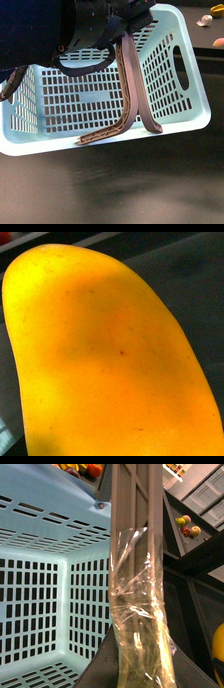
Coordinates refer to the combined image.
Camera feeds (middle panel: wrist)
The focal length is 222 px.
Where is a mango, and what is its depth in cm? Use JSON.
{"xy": [108, 384], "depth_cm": 6.2}
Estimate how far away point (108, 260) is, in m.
0.077
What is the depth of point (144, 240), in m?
0.468
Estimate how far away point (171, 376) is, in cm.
6.6
